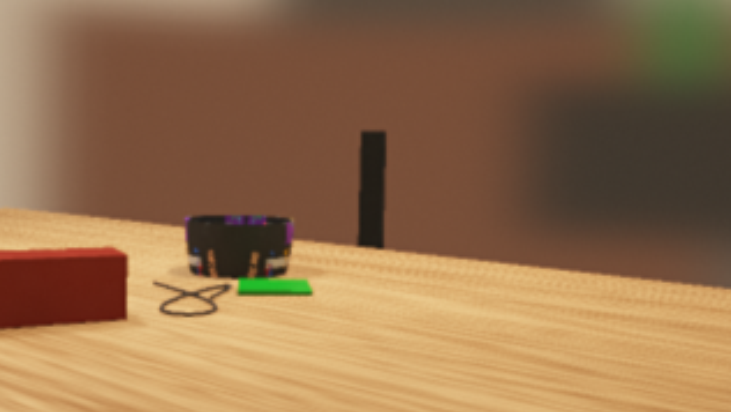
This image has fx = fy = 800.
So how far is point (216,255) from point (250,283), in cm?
~5.6 centimetres
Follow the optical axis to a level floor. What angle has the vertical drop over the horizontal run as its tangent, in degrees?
~4°
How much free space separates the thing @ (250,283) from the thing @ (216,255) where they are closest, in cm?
~1.8 centimetres
